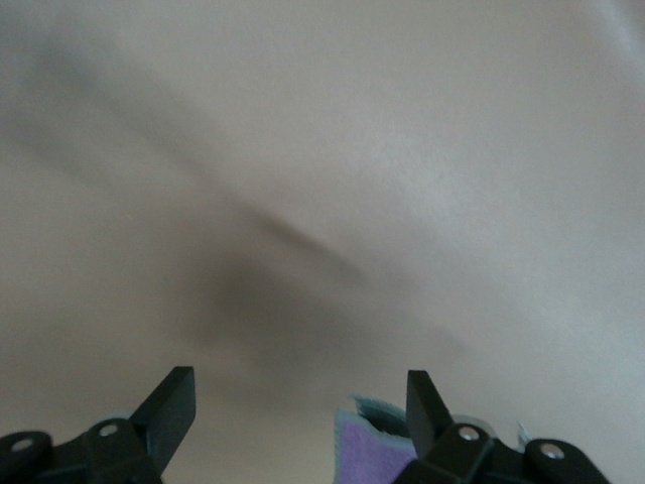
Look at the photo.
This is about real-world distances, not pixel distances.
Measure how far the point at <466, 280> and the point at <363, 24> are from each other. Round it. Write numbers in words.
twenty-five centimetres
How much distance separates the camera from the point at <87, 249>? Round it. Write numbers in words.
thirty-one centimetres
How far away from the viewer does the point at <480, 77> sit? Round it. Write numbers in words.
thirty-two centimetres
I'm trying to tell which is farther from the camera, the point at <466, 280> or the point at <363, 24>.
the point at <466, 280>
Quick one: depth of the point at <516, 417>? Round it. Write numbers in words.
fifty centimetres
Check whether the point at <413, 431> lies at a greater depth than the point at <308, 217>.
no
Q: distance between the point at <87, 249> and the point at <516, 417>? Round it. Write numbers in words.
fifty-two centimetres
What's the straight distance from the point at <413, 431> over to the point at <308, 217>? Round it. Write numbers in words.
twenty-two centimetres
